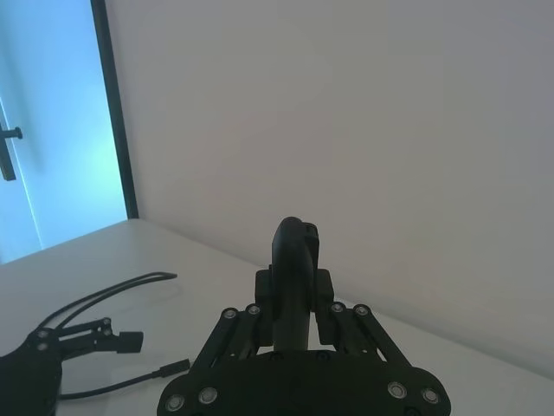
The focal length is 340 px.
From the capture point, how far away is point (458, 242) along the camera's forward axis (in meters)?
0.34

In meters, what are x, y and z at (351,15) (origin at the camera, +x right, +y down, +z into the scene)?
(0.078, -0.197, 0.345)

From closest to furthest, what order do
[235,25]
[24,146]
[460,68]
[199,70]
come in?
[460,68] < [235,25] < [199,70] < [24,146]

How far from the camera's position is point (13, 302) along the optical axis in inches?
17.51

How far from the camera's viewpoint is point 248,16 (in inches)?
16.79

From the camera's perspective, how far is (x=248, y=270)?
0.50 m

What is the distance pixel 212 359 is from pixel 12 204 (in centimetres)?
143.9

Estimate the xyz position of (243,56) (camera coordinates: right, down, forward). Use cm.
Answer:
(-4.2, -20.1, 45.1)

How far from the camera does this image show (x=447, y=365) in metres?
0.33

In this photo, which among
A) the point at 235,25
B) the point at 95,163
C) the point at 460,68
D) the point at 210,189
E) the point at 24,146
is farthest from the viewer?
the point at 24,146

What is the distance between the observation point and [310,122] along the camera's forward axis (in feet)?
1.37

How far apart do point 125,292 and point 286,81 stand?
350 mm

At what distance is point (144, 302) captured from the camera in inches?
17.28

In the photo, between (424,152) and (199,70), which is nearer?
(424,152)

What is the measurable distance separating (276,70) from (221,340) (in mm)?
370

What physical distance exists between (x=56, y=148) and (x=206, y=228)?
65.0 centimetres

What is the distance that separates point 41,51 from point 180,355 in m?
0.89

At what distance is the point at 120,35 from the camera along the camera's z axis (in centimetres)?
61.2

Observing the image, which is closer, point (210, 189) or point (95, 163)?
point (210, 189)

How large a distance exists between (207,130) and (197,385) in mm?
480

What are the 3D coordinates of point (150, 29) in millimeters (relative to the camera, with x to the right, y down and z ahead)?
(-206, -295, 556)

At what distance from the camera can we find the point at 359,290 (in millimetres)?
438

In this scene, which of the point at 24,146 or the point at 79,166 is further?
the point at 24,146
